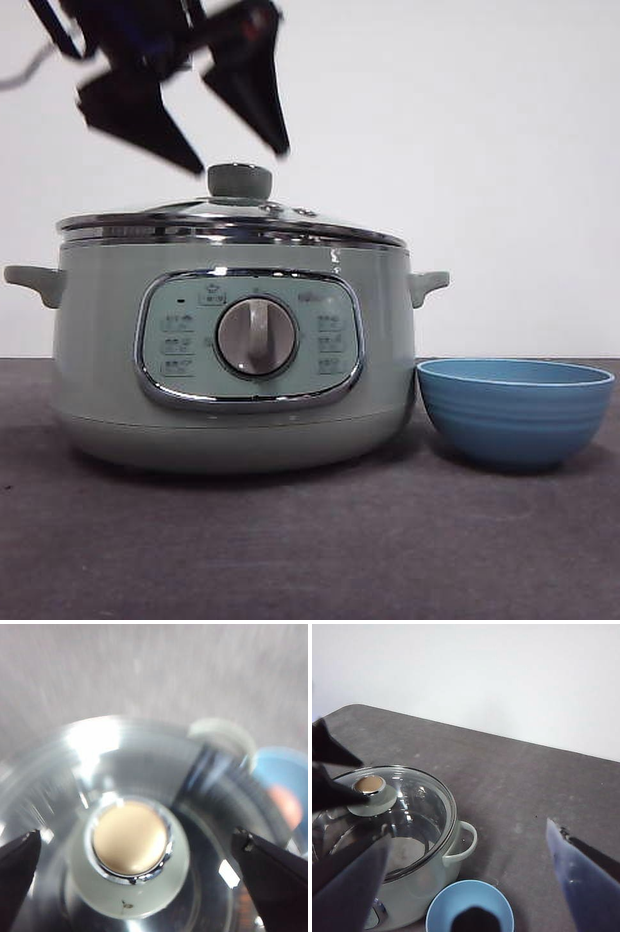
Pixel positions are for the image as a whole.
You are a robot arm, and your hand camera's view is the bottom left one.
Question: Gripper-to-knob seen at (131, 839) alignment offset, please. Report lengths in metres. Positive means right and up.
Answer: -0.003, -0.010

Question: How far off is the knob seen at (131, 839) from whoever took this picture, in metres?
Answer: 0.149

